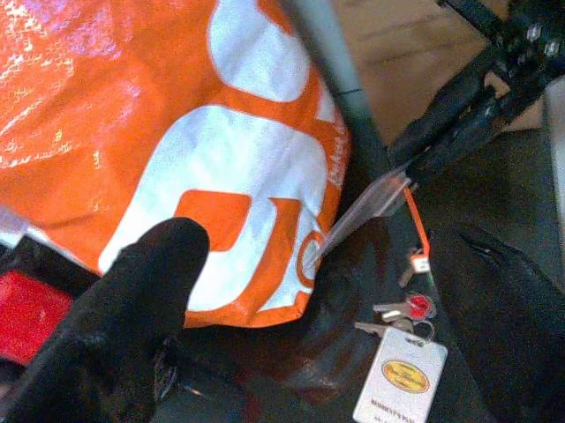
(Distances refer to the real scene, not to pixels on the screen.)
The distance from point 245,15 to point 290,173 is 13 cm.
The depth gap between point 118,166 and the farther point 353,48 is 15 cm.
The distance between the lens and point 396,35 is 34 cm.
